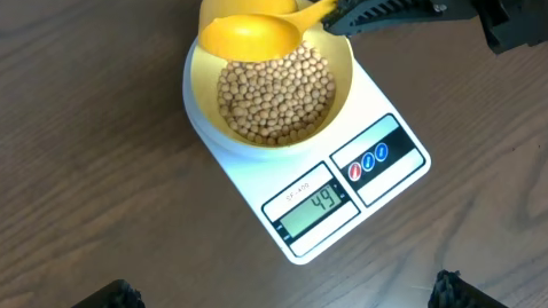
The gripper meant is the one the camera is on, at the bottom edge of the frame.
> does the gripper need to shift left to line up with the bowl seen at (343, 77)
No
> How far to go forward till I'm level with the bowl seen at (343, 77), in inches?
8.4
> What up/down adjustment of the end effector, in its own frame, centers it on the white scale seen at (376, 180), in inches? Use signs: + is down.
3.1
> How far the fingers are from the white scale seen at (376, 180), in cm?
23.9
